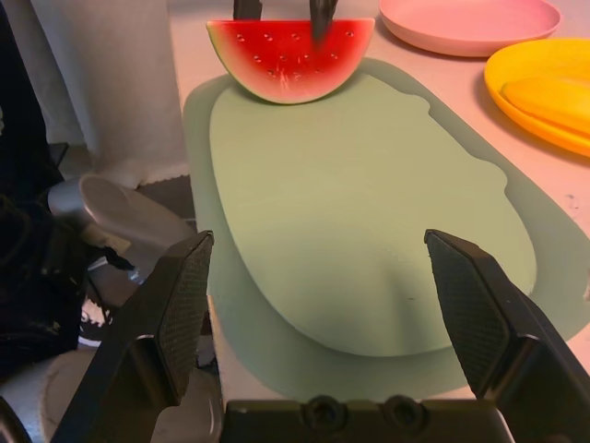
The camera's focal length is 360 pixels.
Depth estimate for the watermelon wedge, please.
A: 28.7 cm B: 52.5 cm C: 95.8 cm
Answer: A: 28.7 cm
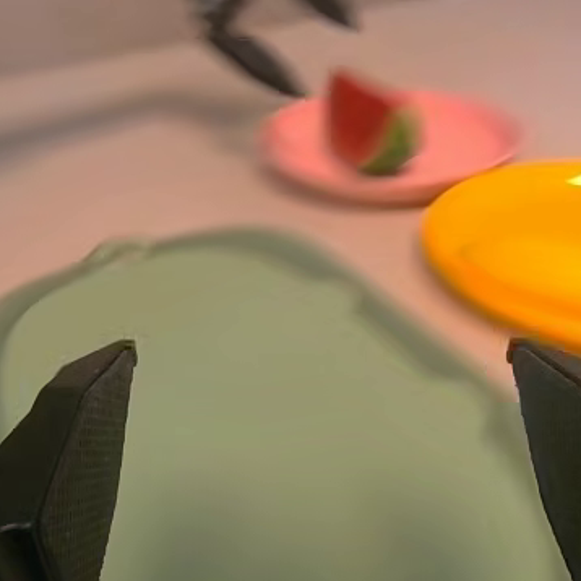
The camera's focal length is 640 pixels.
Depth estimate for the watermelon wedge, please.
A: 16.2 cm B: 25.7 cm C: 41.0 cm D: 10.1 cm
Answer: C: 41.0 cm
